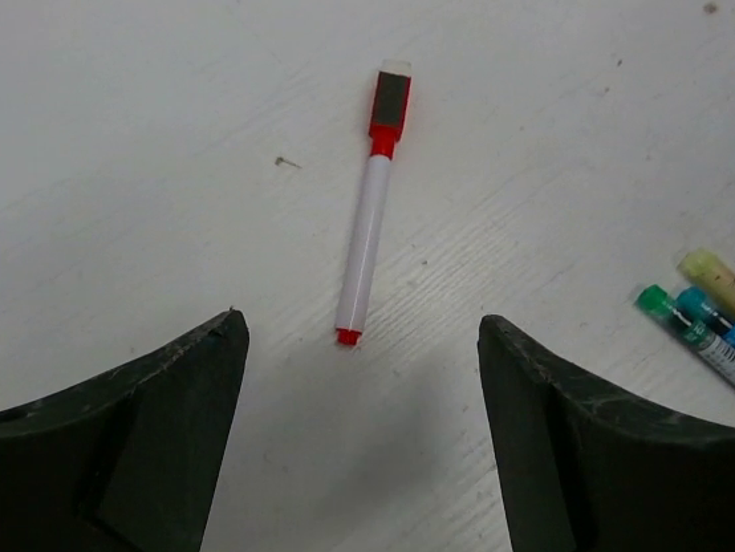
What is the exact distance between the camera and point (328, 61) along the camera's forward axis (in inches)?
8.34

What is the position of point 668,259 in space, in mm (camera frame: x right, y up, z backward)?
(121, 7, -205)

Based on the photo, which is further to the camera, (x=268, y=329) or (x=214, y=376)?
(x=268, y=329)

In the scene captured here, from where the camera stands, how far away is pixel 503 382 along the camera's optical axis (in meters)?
0.12

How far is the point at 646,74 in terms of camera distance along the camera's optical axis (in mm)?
220

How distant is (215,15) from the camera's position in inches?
8.38

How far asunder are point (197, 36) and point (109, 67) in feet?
0.12

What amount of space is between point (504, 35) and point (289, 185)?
0.11m

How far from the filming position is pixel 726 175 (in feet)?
0.70

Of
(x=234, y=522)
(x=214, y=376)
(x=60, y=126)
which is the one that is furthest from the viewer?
(x=60, y=126)

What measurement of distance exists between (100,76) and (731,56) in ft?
0.88

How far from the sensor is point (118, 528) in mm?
82

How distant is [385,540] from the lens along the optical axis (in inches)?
7.06

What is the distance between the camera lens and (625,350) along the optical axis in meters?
0.20

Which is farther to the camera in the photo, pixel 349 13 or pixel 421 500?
pixel 349 13

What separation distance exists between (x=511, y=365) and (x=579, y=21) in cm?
18.3

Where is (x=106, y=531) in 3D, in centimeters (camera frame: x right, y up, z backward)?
(-3.9, -3.8, -7.8)

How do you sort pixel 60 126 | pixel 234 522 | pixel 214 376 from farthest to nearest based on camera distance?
pixel 60 126
pixel 234 522
pixel 214 376

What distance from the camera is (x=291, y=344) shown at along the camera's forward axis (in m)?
0.19

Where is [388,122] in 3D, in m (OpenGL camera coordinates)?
(0.008, 0.058, -0.195)

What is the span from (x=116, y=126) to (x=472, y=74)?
144 mm

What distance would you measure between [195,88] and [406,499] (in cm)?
17.5
